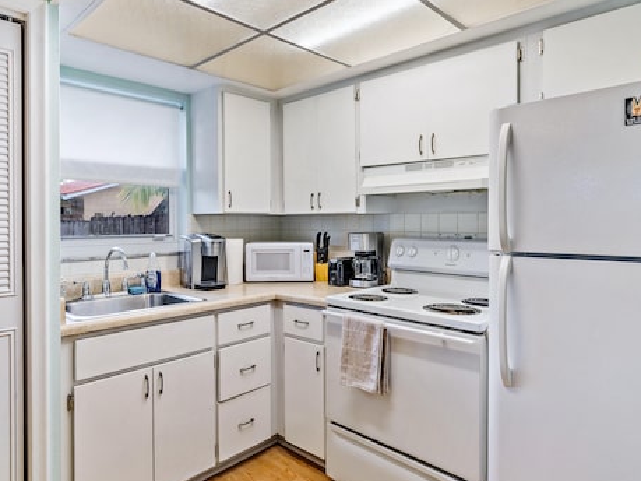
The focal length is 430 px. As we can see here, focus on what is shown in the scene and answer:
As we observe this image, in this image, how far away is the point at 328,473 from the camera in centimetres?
214

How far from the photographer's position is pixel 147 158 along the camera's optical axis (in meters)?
2.65

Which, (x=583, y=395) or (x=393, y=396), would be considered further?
(x=393, y=396)

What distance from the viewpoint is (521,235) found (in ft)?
4.51

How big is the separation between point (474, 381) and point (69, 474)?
5.24 ft

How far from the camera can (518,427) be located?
4.59ft

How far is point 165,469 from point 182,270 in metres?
1.17

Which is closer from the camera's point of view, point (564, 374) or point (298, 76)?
point (564, 374)

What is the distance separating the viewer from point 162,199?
2785 mm

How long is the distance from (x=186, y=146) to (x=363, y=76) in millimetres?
1252

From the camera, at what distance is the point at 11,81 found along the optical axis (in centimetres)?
142

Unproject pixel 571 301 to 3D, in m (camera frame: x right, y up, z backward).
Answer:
(0.72, -0.17, -1.28)

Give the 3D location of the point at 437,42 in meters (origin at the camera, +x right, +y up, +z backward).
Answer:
(0.56, 0.95, -2.06)

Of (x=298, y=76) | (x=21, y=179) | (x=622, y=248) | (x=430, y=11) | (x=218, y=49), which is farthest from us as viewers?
(x=298, y=76)

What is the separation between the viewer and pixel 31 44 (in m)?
1.44

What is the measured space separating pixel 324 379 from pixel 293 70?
172cm

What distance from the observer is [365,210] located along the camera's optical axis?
2522mm

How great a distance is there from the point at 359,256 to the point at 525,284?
4.12ft

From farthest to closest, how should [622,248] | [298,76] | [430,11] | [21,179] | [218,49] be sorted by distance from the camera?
[298,76] > [218,49] > [430,11] > [21,179] > [622,248]

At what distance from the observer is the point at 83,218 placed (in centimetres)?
238

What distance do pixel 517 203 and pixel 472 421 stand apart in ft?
2.74

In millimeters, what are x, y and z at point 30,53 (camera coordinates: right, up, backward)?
(-1028, 659, -1441)

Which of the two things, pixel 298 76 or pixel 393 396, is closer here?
pixel 393 396
